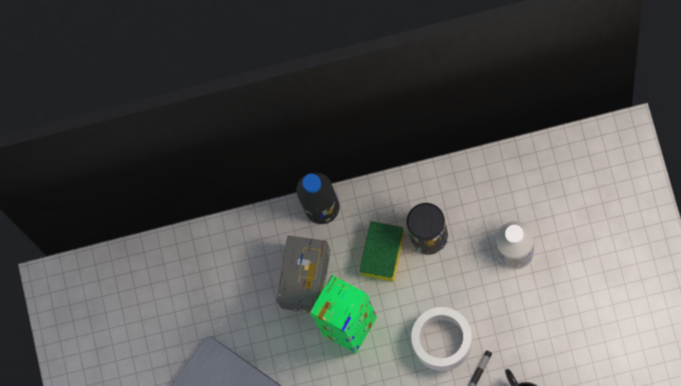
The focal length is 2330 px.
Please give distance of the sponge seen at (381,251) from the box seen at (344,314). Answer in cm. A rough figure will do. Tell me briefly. About 22 centimetres, straight-line.
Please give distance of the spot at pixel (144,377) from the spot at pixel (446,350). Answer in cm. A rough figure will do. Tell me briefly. About 53 centimetres, straight-line.
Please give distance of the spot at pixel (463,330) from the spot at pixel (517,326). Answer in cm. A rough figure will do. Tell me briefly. About 10 centimetres, straight-line.
